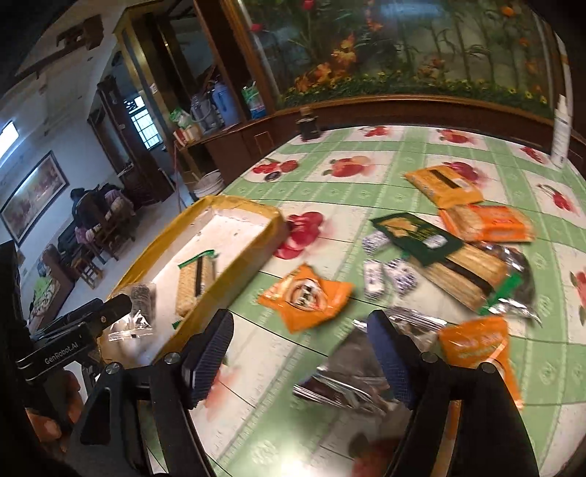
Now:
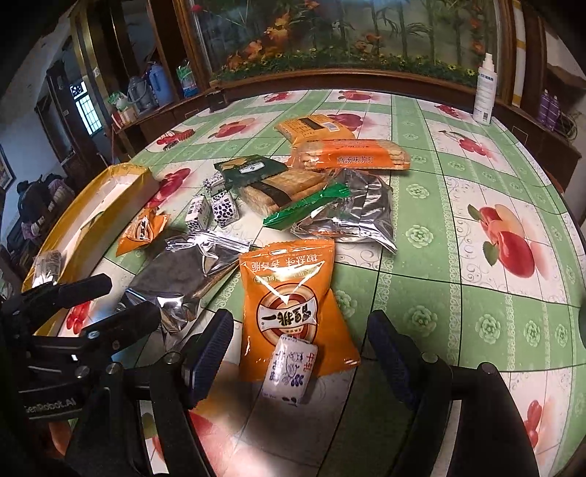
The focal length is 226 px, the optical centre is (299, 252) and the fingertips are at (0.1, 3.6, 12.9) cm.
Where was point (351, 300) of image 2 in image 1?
[513, 364]
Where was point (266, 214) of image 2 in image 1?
[474, 302]
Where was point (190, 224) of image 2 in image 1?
[373, 295]
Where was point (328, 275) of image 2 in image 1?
[506, 348]
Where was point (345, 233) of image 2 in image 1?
[514, 311]
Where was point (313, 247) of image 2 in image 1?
[497, 326]
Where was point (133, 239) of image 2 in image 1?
[293, 304]
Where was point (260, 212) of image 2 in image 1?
[450, 293]
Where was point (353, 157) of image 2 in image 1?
[502, 231]
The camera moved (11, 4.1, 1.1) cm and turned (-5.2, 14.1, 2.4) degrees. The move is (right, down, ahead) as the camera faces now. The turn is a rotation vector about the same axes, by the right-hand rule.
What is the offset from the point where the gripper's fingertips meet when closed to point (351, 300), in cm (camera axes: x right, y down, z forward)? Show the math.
In image 1: (513, 364)
Lens distortion: too large to triangulate
Depth ≈ 13.2 cm
Right of the camera ≈ 3.2 cm
Down from the camera ≈ 2.9 cm
Offset = (right, down, depth) - fingertips = (3.2, 2.9, 13.2) - (0.1, 3.6, 12.9) = (3.1, -0.7, 0.3) cm
Would closing now pinch that exact spot? maybe
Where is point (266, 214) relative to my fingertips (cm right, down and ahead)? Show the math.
In image 1: (474, 302)
Lens distortion: too large to triangulate
Depth ≈ 14.1 cm
Right of the camera = (x - centre x) × depth / focal length = (266 - 299) × 14.1 / 226 = -2.1 cm
Down from the camera = (y - centre y) × depth / focal length = (214 - 252) × 14.1 / 226 = -2.4 cm
Offset = (right, down, depth) - fingertips = (-2.1, -2.4, 14.1) - (0.1, 3.6, 12.9) = (-2.2, -6.0, 1.2) cm
Would closing now pinch that exact spot? no
